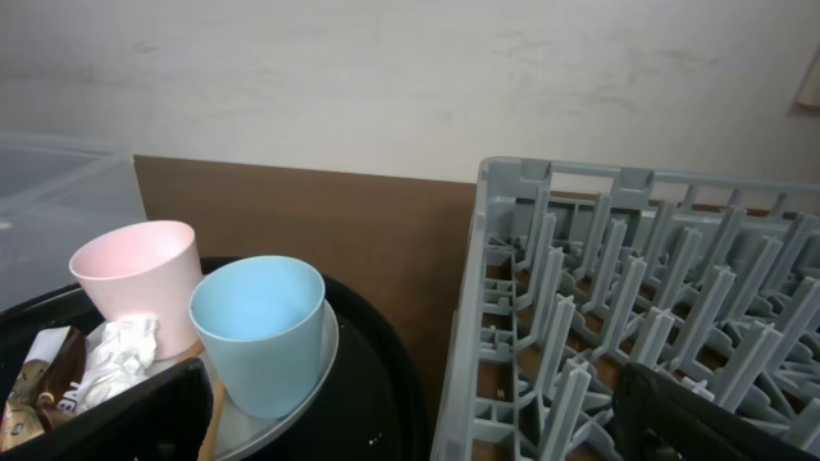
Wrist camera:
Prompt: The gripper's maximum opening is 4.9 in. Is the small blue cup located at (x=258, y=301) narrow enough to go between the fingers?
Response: yes

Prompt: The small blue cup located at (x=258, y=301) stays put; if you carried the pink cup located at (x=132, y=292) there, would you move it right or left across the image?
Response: right

